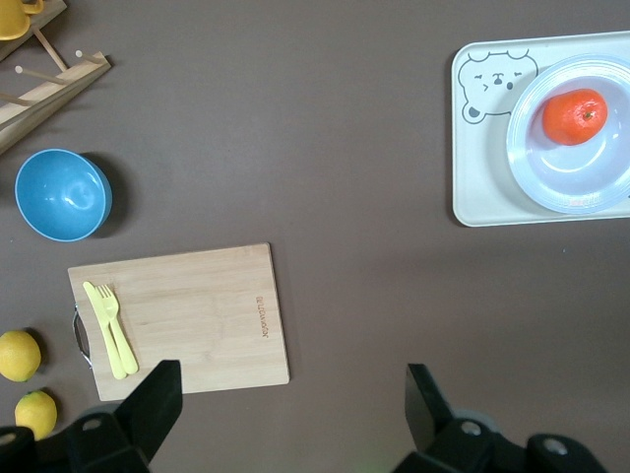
In reality, the cutting board is 0.32 m wide.
Looking at the orange at (x=576, y=113) and the cutting board, the camera sits closer to the orange.
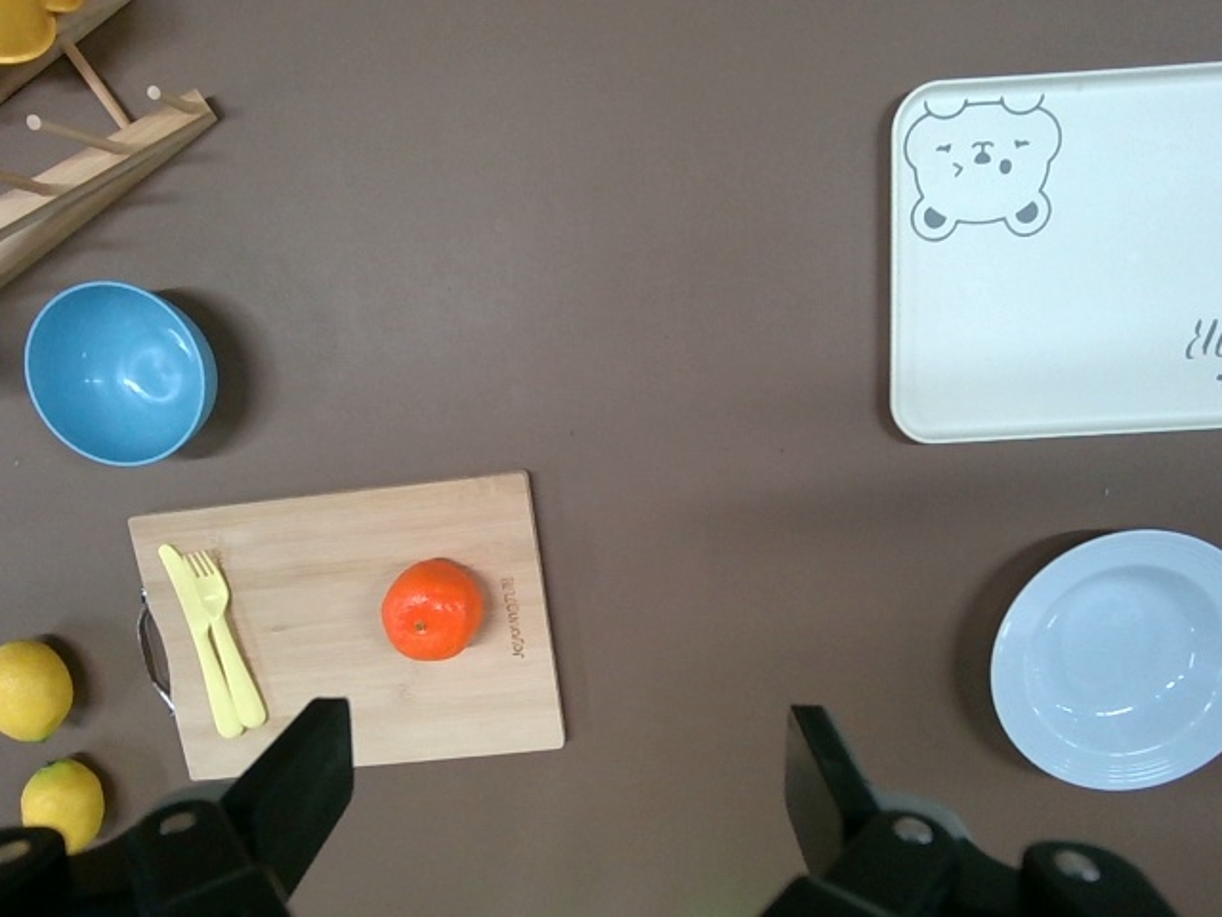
In reality, the orange at (x=434, y=600) is 0.07 m wide.
